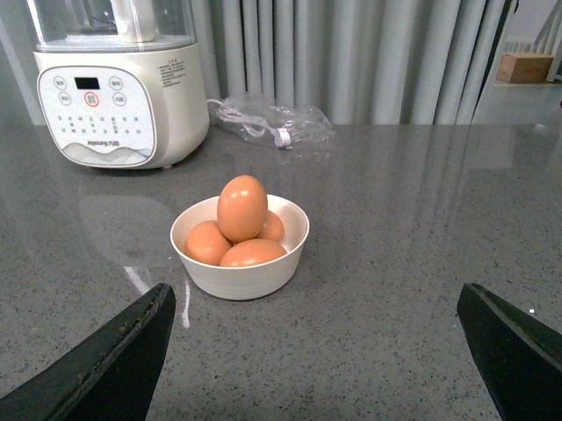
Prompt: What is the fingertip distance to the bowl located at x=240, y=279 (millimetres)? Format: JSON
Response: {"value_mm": 165}

